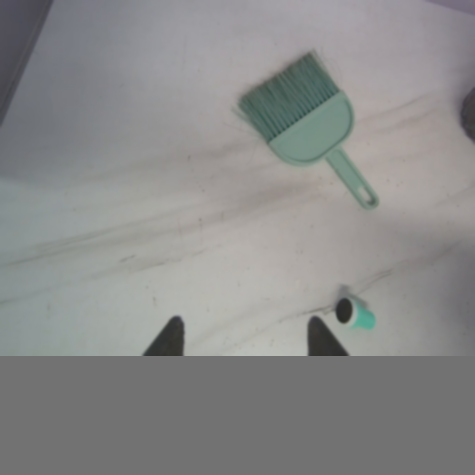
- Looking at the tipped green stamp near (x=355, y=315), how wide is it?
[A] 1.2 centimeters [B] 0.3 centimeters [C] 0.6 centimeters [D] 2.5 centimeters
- D
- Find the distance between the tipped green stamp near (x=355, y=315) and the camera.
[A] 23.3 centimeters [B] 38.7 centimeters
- A
